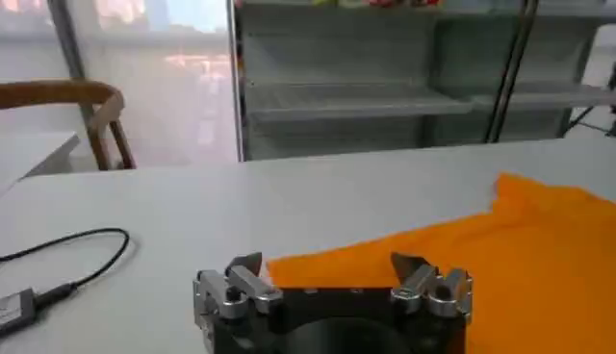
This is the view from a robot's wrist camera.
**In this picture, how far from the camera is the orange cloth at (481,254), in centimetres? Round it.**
35 centimetres

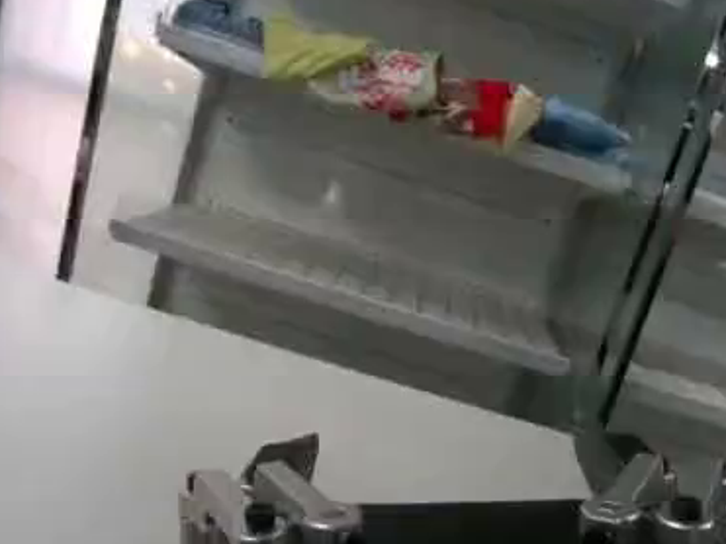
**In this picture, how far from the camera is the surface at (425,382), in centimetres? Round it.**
157 centimetres

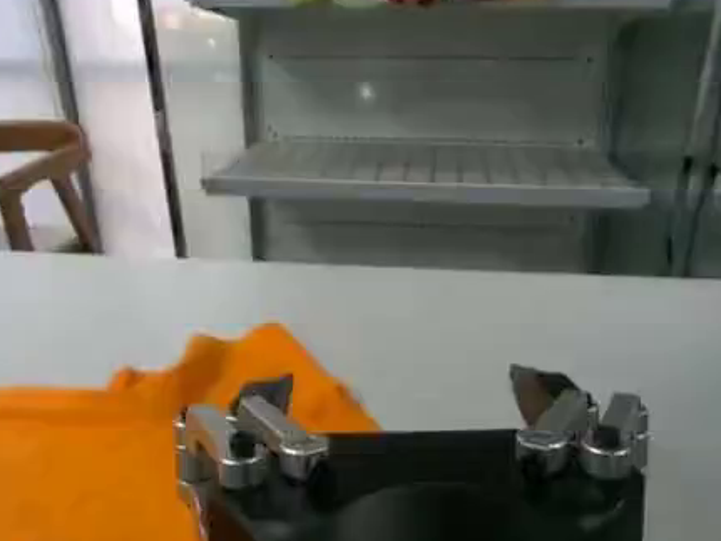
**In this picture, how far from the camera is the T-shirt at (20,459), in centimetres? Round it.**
33 centimetres

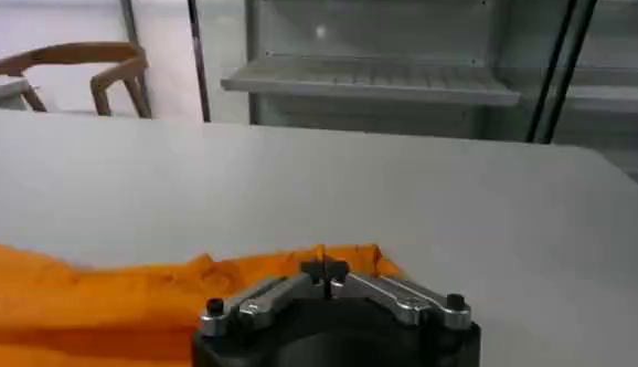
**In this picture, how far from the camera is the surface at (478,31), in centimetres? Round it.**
130 centimetres

